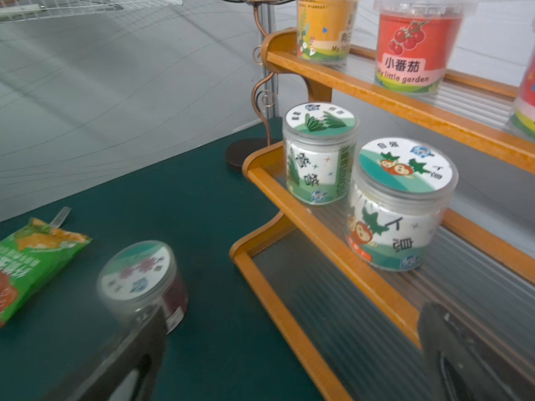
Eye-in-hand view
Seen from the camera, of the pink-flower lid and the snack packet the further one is the snack packet.
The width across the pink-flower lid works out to 9 cm.
